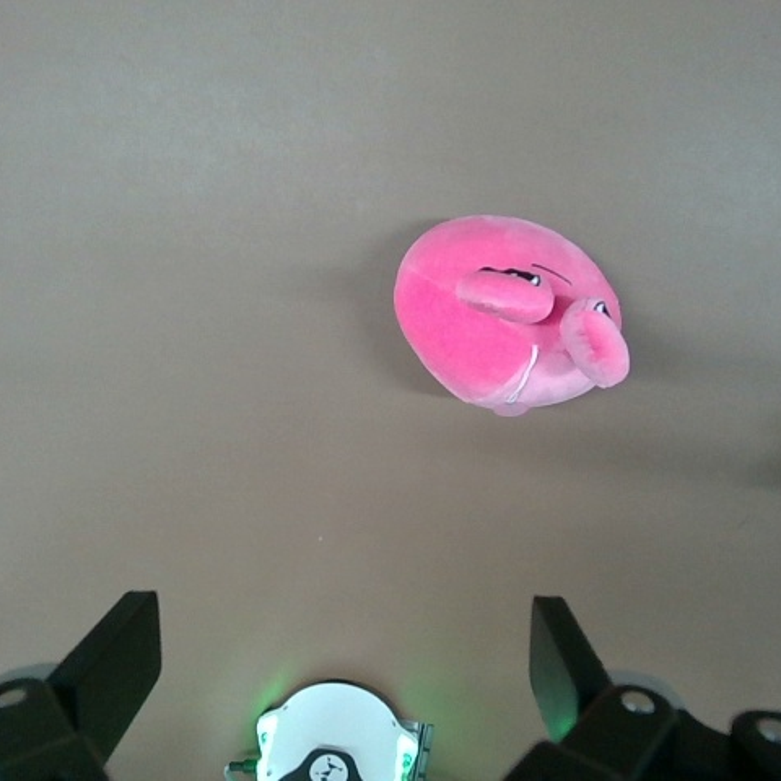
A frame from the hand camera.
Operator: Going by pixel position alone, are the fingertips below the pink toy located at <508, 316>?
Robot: Yes.
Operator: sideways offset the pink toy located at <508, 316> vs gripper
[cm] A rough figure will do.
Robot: Probably 9 centimeters to the right.
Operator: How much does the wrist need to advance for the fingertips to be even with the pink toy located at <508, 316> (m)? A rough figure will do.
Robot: Approximately 0.26 meters.
